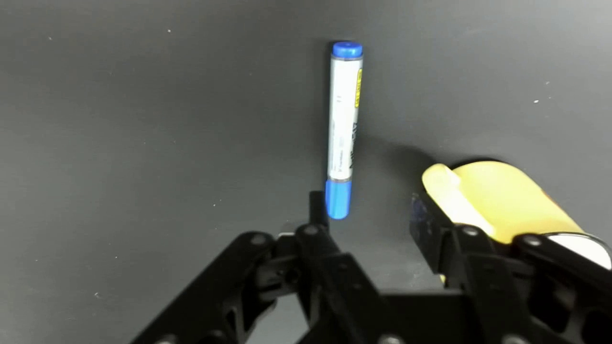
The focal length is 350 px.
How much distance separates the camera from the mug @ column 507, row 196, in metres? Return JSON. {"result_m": 0.218}
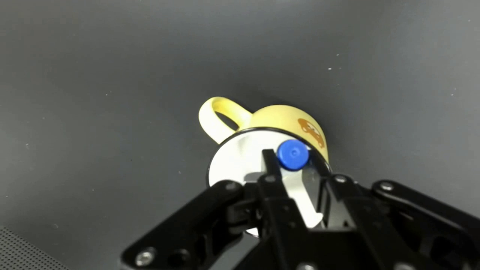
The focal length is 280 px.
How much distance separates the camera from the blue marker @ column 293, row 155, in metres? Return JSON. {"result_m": 0.161}
